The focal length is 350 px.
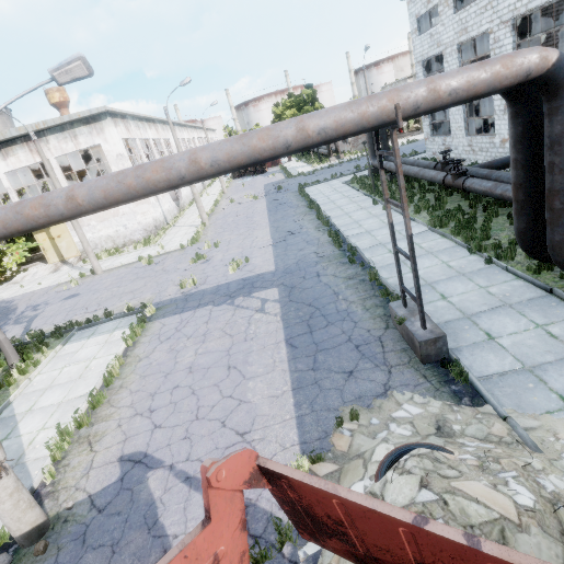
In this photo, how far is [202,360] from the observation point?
996cm

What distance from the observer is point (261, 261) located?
1620 centimetres

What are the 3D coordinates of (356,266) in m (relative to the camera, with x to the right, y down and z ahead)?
(2.70, -0.61, 12.84)

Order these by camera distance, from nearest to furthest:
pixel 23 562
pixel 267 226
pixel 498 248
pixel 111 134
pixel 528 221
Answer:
pixel 23 562 → pixel 528 221 → pixel 498 248 → pixel 267 226 → pixel 111 134

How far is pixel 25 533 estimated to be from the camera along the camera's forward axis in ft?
20.1

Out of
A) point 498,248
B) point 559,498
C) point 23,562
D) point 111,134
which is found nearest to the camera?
point 559,498

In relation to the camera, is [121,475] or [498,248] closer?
[121,475]

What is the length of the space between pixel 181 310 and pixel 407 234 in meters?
9.48

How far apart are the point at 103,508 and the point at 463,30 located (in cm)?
2483

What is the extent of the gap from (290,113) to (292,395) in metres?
53.0

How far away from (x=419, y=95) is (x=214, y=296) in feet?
34.0

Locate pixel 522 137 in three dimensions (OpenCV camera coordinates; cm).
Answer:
(481, -292, 694)

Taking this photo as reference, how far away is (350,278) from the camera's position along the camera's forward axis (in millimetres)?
12080

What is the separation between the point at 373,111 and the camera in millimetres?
5595

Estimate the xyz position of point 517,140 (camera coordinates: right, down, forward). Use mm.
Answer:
(4771, -2890, 7041)

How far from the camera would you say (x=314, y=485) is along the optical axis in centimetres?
270

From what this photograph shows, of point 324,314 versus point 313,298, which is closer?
point 324,314

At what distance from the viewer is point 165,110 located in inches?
940

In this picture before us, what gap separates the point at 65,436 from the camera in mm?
8380

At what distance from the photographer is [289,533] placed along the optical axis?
17.0ft

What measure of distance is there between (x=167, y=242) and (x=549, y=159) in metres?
23.4

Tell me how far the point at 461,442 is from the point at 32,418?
10427 mm

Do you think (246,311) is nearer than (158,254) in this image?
Yes
